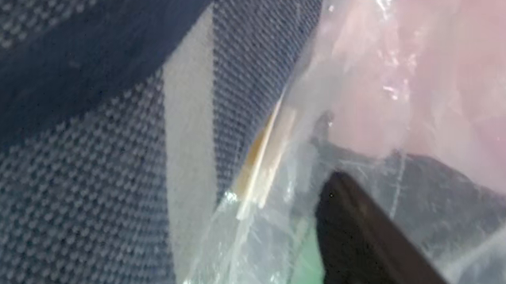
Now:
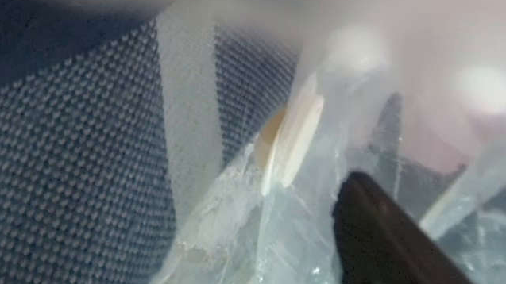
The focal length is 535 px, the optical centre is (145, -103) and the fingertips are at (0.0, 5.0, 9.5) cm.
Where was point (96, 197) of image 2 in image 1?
[88, 278]
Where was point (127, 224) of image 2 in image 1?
out of view
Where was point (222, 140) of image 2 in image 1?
[217, 176]
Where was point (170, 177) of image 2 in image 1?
[170, 240]
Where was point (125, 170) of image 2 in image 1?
[123, 243]
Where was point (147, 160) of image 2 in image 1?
[147, 228]
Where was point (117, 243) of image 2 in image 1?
out of view
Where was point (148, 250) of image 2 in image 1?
out of view
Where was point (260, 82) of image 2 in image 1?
[249, 110]
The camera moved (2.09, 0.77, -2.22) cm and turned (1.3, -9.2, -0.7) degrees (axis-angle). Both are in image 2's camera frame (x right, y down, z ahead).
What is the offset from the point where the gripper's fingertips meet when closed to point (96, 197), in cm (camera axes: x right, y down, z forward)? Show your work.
Match in image 1: (88, 278)
Lens distortion: small
Without the rotation = (88, 278) rotated by (-1.3, 9.2, 0.7) degrees = (169, 294)
Disparity in y = 294 - 197 = 97 px
Pixels from centre = 294 - (-103) = 397 px
Depth = (focal length * move down - pixels from centre * move ahead) / disparity = (535 * 0.77 - 397 * (-2.22)) / 97 = (411.95 - (-881.34)) / 97 = 1293.29 / 97 = 13.3 cm
Right of the camera ≈ -1.2 cm
Down from the camera ≈ 7.0 cm
From the fingertips = (right, down, depth) - fingertips = (-1.2, 7.0, 13.3) - (0.0, 5.0, 9.5) = (-1.2, 2.0, 3.8) cm
Between the fingers? no
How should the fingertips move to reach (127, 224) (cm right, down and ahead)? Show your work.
Match in image 1: out of view, so can't triangulate
Depth by eye ≈ 13.3 cm
Right of the camera ≈ -0.4 cm
Down from the camera ≈ 7.7 cm
From the fingertips = (right, down, depth) - fingertips = (-0.4, 7.7, 13.3) - (0.0, 5.0, 9.5) = (-0.4, 2.7, 3.8) cm
Between the fingers? no
